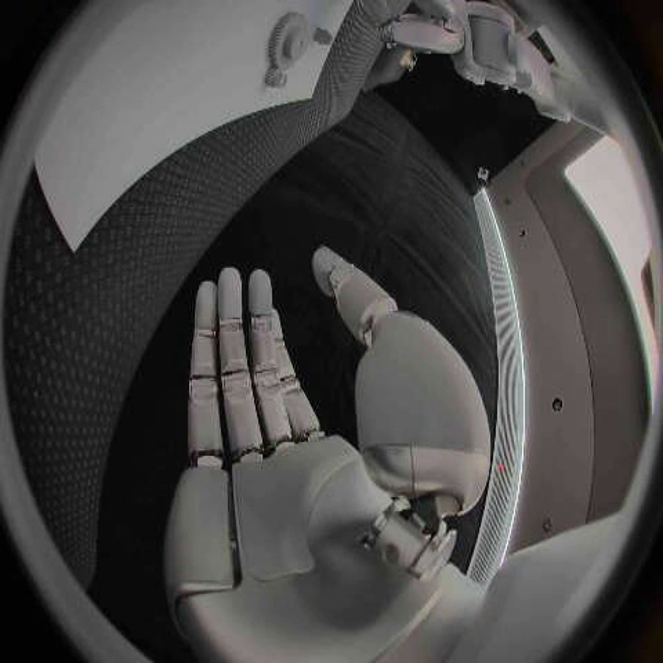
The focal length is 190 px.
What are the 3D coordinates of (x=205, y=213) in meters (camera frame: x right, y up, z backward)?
(-0.152, 0.119, -0.188)

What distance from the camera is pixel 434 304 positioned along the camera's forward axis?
0.873 m

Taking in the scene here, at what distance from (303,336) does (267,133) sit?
448mm

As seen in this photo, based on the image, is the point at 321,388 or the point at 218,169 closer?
the point at 218,169

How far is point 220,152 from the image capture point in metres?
0.152

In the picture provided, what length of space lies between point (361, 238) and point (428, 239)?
22.61 inches

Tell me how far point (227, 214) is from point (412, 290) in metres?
0.818

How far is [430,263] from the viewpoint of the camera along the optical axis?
38.15 inches

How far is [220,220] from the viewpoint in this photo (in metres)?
0.231

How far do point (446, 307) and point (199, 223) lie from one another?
1105 mm

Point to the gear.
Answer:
(287,33)

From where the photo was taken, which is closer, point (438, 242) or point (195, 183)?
point (195, 183)

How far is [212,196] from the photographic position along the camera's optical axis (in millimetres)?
184

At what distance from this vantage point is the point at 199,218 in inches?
7.19

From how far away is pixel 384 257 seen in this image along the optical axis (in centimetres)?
82.7

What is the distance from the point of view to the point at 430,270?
3.116ft

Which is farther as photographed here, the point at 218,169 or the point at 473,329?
the point at 473,329

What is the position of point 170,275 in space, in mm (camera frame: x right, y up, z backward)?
(-188, 54, -176)
